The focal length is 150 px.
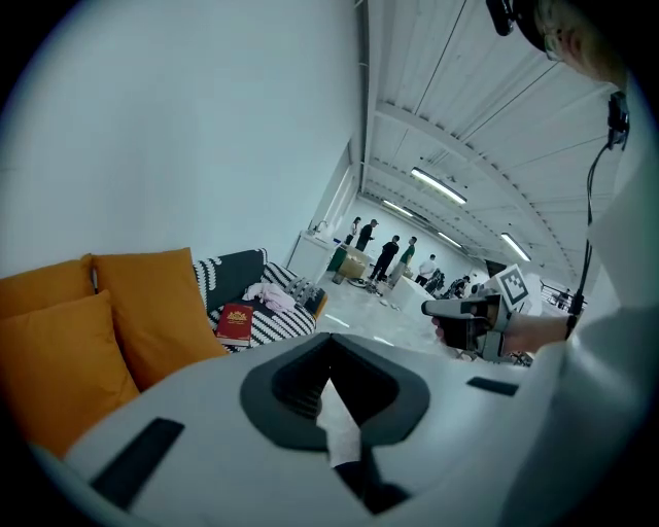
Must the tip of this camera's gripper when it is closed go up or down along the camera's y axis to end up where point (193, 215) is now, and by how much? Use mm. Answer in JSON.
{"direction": "up", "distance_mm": 245}

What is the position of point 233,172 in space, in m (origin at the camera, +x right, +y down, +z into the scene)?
(-0.464, -0.428, 0.626)

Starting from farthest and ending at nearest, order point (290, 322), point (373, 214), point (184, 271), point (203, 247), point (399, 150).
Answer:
point (373, 214)
point (399, 150)
point (290, 322)
point (203, 247)
point (184, 271)

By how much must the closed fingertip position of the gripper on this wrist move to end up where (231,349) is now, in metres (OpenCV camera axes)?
(-0.472, 0.370, 0.498)

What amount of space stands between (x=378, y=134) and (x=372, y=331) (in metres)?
3.243

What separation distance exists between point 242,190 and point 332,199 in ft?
9.033

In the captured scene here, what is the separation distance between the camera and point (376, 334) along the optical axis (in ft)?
6.908

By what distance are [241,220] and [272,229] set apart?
1.358 ft

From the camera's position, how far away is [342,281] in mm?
3337

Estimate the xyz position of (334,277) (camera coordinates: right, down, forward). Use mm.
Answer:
(105, 354, 3210)

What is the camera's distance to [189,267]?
1.715ft

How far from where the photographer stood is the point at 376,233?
480.6 cm

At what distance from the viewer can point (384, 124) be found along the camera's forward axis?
185.3 cm

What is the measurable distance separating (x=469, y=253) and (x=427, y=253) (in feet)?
5.435

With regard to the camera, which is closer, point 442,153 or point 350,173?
point 442,153

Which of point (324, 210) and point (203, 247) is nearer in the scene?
point (203, 247)

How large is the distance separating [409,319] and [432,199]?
2.919m

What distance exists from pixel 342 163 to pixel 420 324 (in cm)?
375.7

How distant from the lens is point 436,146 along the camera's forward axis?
177.1cm

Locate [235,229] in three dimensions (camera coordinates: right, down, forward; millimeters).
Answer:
(-563, -189, 843)

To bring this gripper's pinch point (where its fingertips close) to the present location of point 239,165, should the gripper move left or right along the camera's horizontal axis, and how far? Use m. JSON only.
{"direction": "left", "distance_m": 0.451}

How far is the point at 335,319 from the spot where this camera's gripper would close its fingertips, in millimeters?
2038

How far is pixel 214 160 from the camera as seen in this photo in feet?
1.620

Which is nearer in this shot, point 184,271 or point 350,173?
point 184,271

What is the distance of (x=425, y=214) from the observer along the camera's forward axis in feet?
14.648

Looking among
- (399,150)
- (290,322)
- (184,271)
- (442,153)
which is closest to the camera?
(184,271)

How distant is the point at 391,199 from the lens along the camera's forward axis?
4.563 meters
